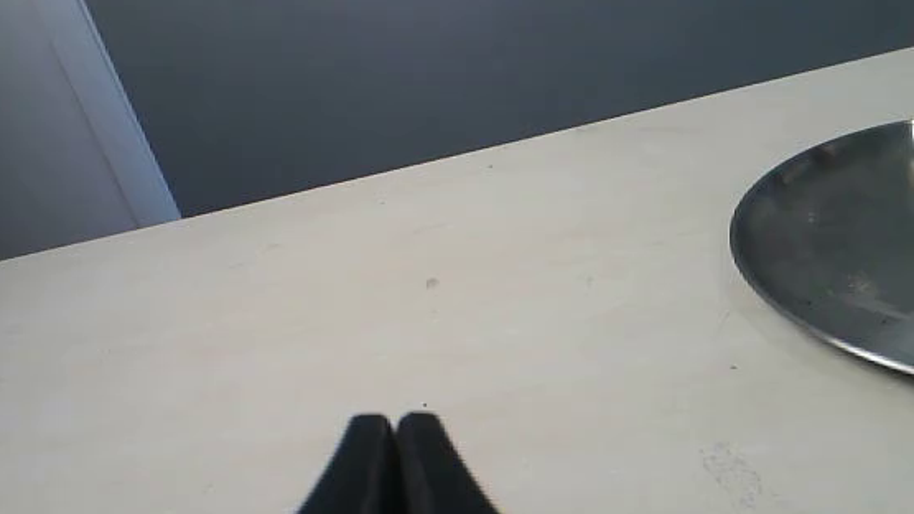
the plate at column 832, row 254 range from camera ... 0.447 m
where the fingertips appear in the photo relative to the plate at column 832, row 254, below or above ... below
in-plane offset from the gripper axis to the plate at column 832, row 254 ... 0.243 m to the right, 0.082 m down
